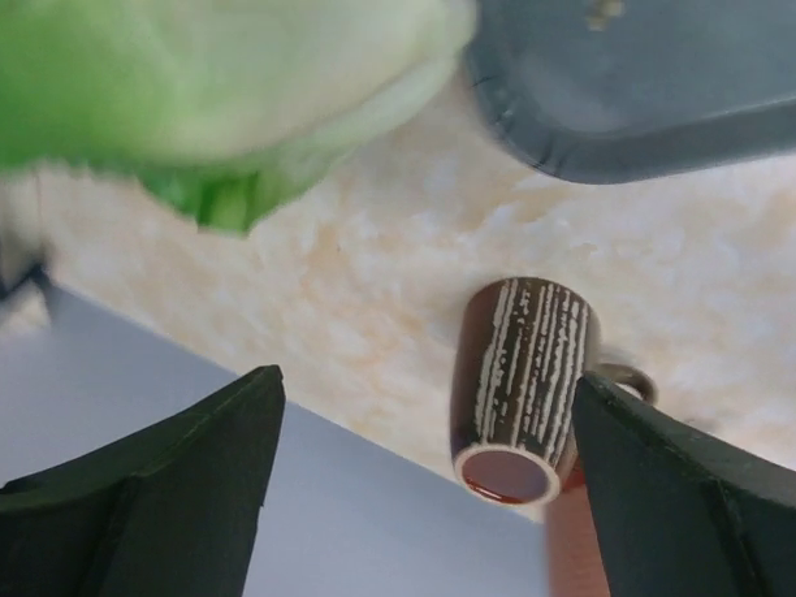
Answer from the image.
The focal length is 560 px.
Question: Assuming identical actual sizes, which would cover more pixels: the lettuce at (161, 91) or the brown mug at (519, 384)?
Answer: the lettuce

Question: If the brown mug at (519, 384) were packed so it is in the same image column as the lettuce at (161, 91), would that mean pushing it right?
Answer: no

Question: As the camera sees it, on which side, left or right, is the brown mug at (519, 384) free to be touched without a sideways swipe also catching the lettuce at (161, 91)?
Answer: right

